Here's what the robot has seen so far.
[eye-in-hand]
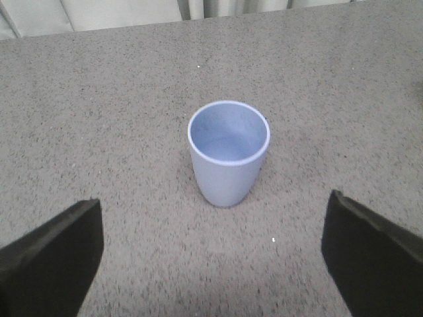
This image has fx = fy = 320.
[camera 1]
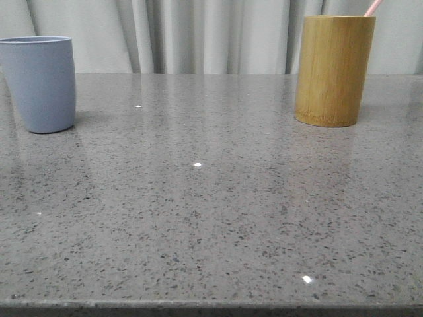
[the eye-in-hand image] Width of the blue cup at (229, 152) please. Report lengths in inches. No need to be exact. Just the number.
3
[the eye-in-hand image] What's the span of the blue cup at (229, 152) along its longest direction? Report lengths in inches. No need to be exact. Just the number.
4
